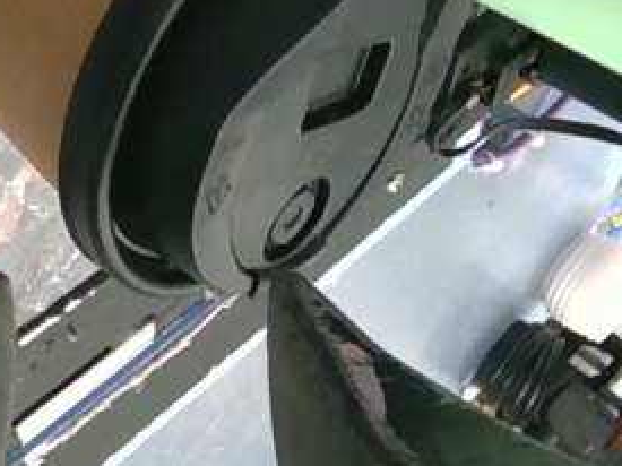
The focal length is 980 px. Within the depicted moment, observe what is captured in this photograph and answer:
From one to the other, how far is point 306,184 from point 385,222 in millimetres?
364

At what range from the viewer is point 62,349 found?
0.348m

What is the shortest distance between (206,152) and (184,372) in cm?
30.9

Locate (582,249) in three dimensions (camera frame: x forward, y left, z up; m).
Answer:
(0.935, -0.239, -0.013)

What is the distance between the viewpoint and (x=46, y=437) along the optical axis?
368 mm

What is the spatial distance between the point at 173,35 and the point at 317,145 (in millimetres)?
34

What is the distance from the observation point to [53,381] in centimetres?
35.4

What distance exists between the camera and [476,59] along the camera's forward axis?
484 mm

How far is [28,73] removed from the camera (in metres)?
0.152

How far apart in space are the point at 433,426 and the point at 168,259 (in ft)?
0.260

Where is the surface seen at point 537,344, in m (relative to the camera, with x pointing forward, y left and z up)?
(0.954, -0.202, -0.101)

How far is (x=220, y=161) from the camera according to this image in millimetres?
142

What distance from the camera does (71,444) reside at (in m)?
0.387

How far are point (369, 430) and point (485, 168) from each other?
0.534 metres

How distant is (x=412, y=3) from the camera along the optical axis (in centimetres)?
15.9

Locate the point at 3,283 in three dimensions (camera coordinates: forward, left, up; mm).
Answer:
(130, 42, -7)

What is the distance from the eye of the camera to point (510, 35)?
1.639ft
